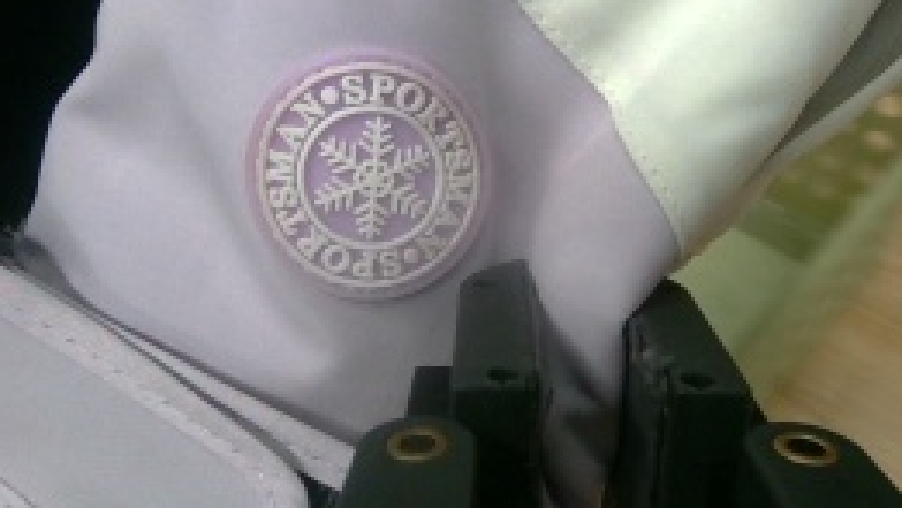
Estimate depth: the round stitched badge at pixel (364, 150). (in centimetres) 9.7 centimetres, roughly.
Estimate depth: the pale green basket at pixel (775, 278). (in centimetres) Its depth is about 29.5 centimetres.
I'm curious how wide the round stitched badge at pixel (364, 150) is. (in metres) About 0.029 metres, judging by the image.
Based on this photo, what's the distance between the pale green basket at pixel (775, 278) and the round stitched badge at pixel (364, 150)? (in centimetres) 23.6 centimetres
